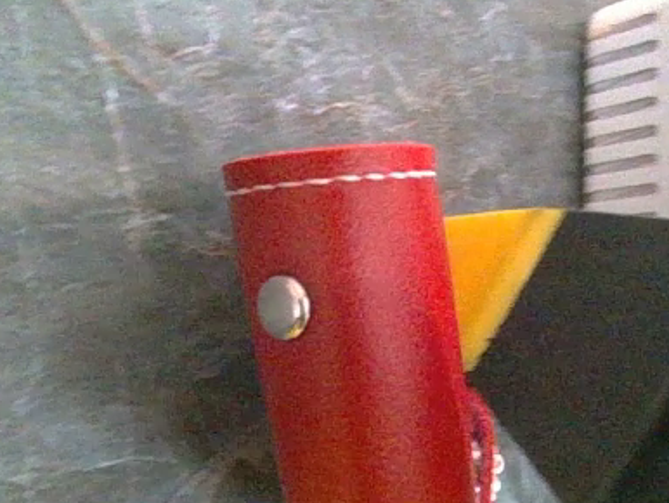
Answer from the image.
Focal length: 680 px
Order the white tray @ column 638, row 94 and the small red leather-like card holder @ column 361, row 415 by distance to the camera: which is closest? Answer in a sentence.
Looking at the white tray @ column 638, row 94 and the small red leather-like card holder @ column 361, row 415, the camera sits closer to the small red leather-like card holder.
Order the point at column 311, row 129 and the point at column 595, row 165 by distance to the camera: which is closest? Answer in a sentence.
Looking at the point at column 311, row 129 and the point at column 595, row 165, the camera sits closer to the point at column 311, row 129.
Order the point at column 59, row 63 and the point at column 479, row 401 by distance to the camera: which is closest? Answer in a sentence.
Looking at the point at column 59, row 63 and the point at column 479, row 401, the camera sits closer to the point at column 59, row 63.
Order the point at column 617, row 21 and the point at column 227, row 224 by distance to the camera: which is closest? Answer in a sentence.
Looking at the point at column 617, row 21 and the point at column 227, row 224, the camera sits closer to the point at column 227, row 224.
How far is the point at column 468, row 366 from where the picture was taken? In mm, please. Answer in a sentence.
The scene depth at the point at column 468, row 366 is 121 mm.
I'd like to know the distance between the small red leather-like card holder @ column 361, row 415 and the point at column 479, row 401. In mm, please. Answer in a sentence.
The straight-line distance between the small red leather-like card holder @ column 361, row 415 and the point at column 479, row 401 is 53 mm.
what is distance between the white tray @ column 638, row 94 and the point at column 617, row 21
In mm, please. Answer in a sentence.
Taking depth into account, the white tray @ column 638, row 94 and the point at column 617, row 21 are 29 mm apart.
